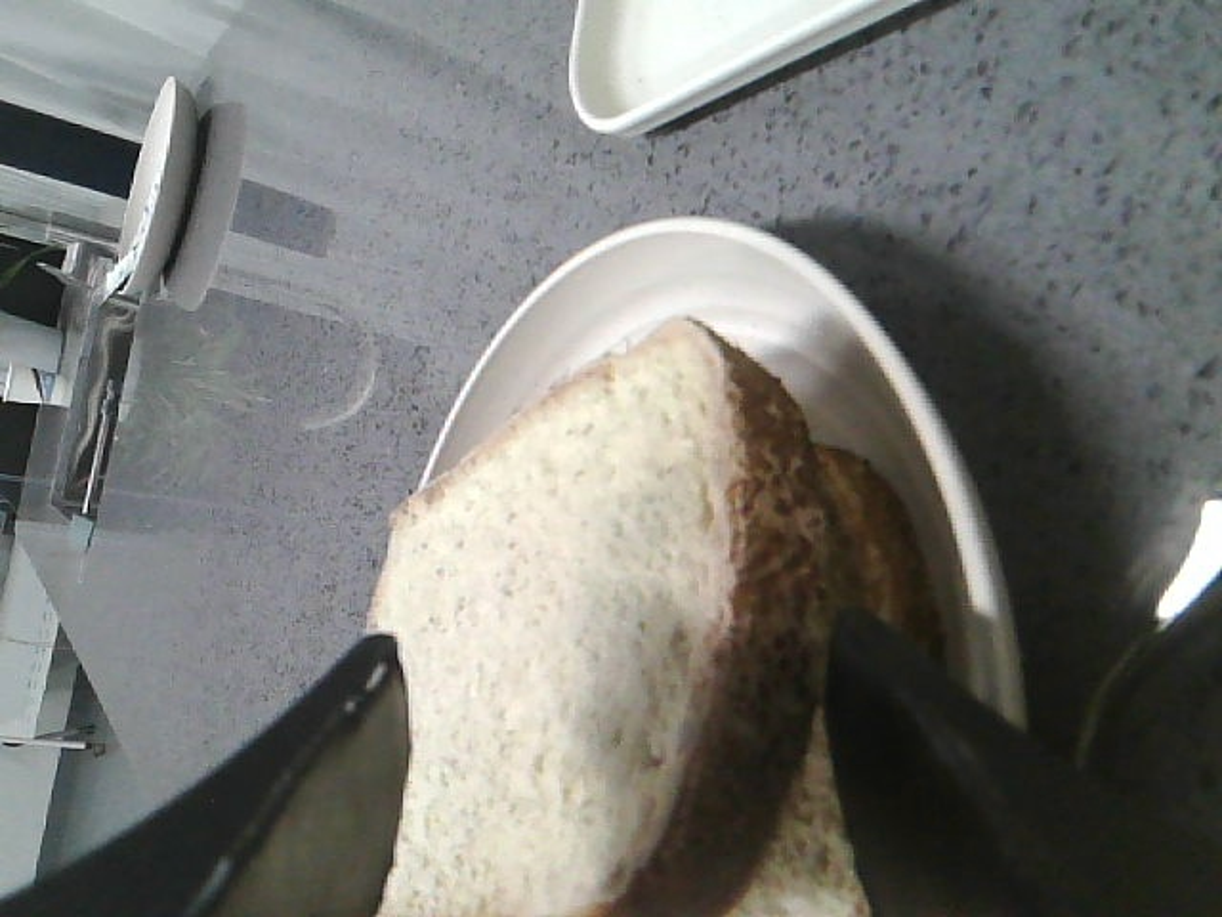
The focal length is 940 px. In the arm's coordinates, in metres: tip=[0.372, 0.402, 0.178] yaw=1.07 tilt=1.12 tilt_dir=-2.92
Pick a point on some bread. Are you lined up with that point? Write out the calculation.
Bread: pixel (600, 597)
Where the gripper would land if lowered vertically: (697, 699)
Gap right in the image: about -0.024 m
Gap up in the image: about 0.019 m
Image right, in the arm's axes = (cos(yaw), sin(yaw)) = (cos(1.07), sin(1.07)) = (0.480, 0.877)
Image up, in the arm's axes = (-sin(yaw), cos(yaw)) = (-0.877, 0.480)
Move = gap right * image right + gap up * image up = -0.024 * (0.480, 0.877) + 0.019 * (-0.877, 0.480) = (-0.028, -0.012) m
New position = tip + move = (0.372, 0.402) + (-0.028, -0.012) = (0.344, 0.390) m
Distance to move = sqrt((-0.028)^2 + (-0.012)^2) = 0.030 m
Lined up (within 0.02 m)? 0.030 >= 0.02, so no
